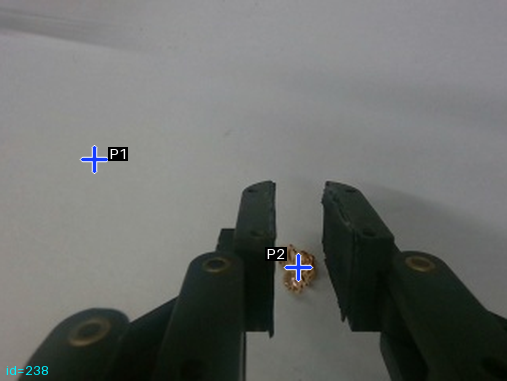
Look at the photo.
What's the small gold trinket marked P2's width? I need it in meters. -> 0.012 m
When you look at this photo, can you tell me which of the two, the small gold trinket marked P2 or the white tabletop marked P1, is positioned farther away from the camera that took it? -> the white tabletop
